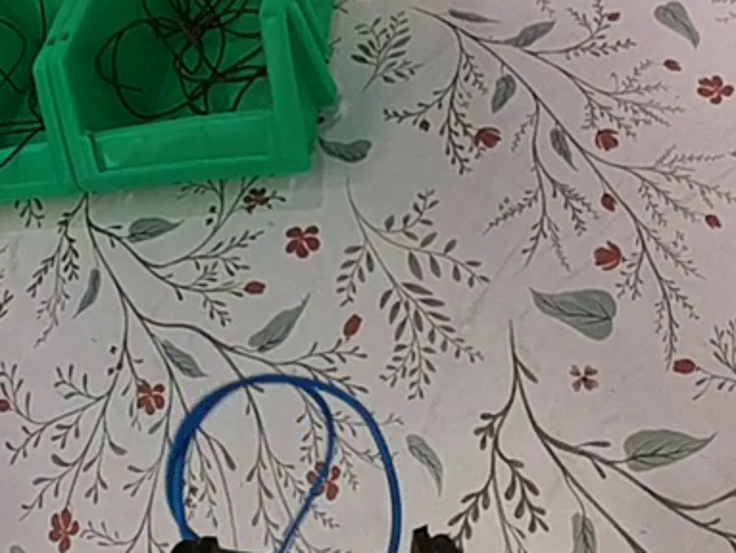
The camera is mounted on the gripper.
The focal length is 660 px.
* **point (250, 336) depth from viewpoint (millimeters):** 271
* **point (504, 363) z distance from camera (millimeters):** 239
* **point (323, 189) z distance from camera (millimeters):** 295
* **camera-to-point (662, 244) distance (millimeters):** 241
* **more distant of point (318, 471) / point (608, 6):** point (608, 6)
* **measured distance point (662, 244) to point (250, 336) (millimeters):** 172
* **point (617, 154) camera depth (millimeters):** 263
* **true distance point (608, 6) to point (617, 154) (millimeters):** 92
